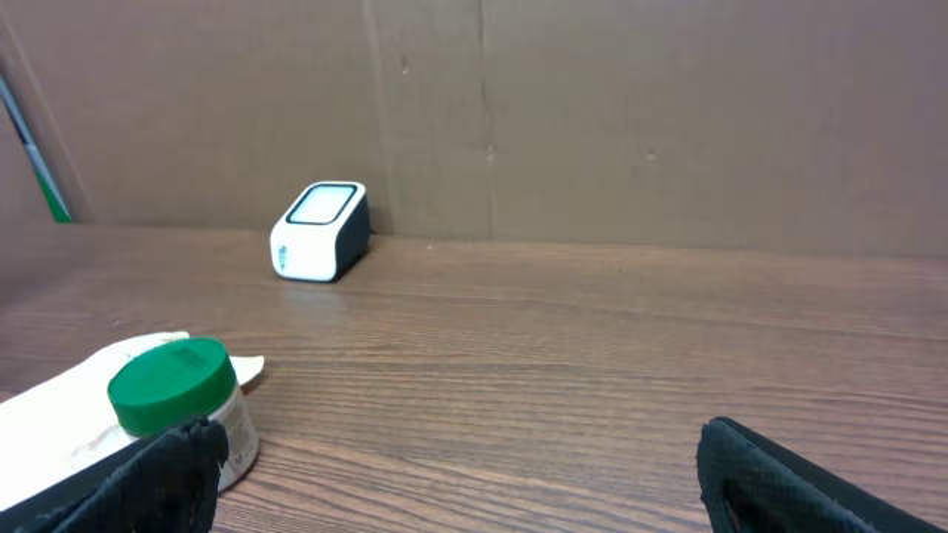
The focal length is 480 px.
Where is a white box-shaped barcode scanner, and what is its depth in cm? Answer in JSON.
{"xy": [320, 231], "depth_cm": 55.6}
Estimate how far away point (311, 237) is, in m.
0.554
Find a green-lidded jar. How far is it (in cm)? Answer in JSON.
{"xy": [175, 384], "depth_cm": 27.9}
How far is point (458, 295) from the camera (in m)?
0.525
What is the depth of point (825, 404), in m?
0.343
